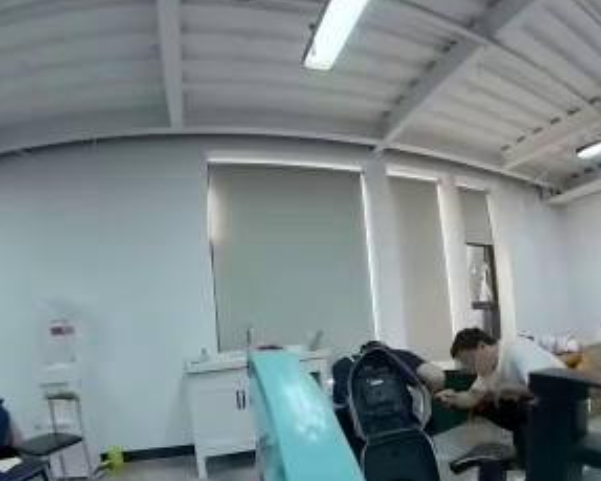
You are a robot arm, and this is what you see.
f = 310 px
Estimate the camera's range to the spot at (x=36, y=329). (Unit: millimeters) about 2071 mm
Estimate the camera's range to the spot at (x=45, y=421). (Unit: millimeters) about 1762 mm
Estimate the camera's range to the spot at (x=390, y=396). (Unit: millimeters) about 1239 mm
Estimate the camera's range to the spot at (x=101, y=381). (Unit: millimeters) about 2096 mm
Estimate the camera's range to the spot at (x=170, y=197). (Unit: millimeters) about 2752 mm
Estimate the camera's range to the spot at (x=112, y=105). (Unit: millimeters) about 2543 mm
